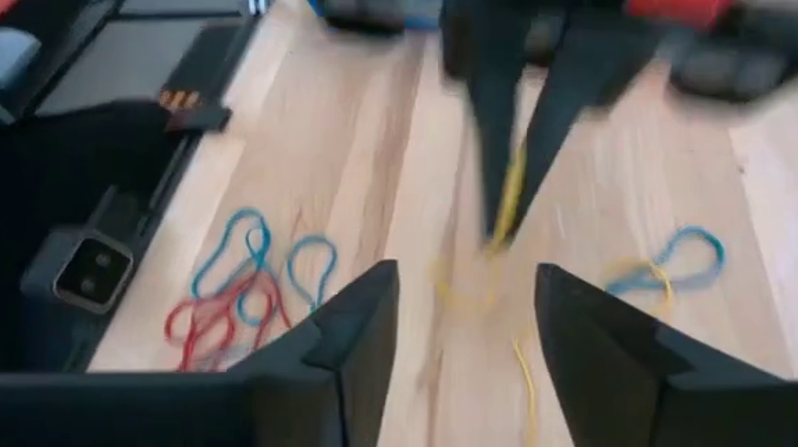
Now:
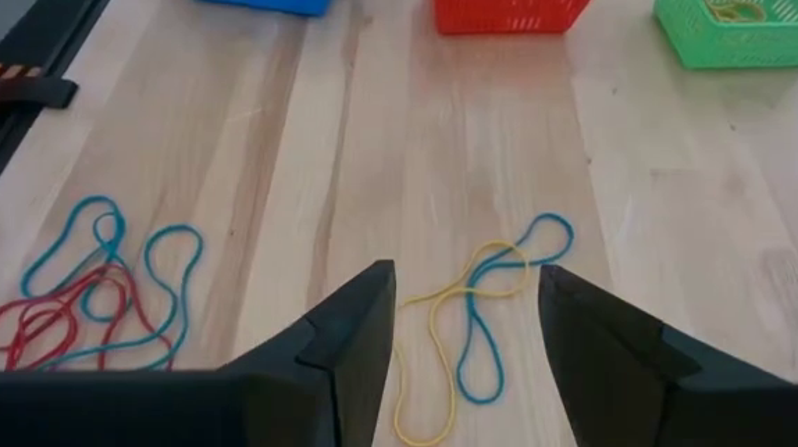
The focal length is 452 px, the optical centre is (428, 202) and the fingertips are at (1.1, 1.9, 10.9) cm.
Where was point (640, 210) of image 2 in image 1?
out of view
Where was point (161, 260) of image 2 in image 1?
[301, 269]
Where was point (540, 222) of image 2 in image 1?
[681, 236]
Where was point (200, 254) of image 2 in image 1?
[334, 264]
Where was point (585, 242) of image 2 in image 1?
[738, 259]
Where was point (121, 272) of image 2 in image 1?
[268, 280]
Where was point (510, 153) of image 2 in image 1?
[645, 161]
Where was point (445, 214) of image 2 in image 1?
[572, 226]
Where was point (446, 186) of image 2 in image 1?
[573, 197]
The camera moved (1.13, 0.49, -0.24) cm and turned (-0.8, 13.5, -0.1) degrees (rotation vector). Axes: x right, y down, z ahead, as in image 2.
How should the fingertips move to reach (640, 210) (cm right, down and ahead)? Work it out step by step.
Same point in image 1: out of view, so can't triangulate
Depth by eye ≈ 32.5 cm
Right of the camera = (x − centre x) × depth ÷ focal length = (640 − 428) × 32.5 ÷ 452 = 15.2 cm
Down from the camera = (y − centre y) × depth ÷ focal length = (210 − 202) × 32.5 ÷ 452 = 0.6 cm
From the fingertips = (right, down, depth) − fingertips = (15.2, 0.6, 32.5) − (1.1, 1.9, 10.9) = (14.1, -1.3, 21.6) cm
If I closed now, would that point be between the fingertips? no
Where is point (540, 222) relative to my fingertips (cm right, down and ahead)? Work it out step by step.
Same point in image 1: (681, 236)
Lens distortion: small, but there's too little parallax to triangulate reliably
Depth by eye ≈ 31.6 cm
Right of the camera = (x − centre x) × depth ÷ focal length = (540 − 428) × 31.6 ÷ 452 = 7.8 cm
Down from the camera = (y − centre y) × depth ÷ focal length = (222 − 202) × 31.6 ÷ 452 = 1.4 cm
From the fingertips = (right, down, depth) − fingertips = (7.8, 1.4, 31.6) − (1.1, 1.9, 10.9) = (6.7, -0.5, 20.7) cm
If I closed now, would that point be between the fingertips? no
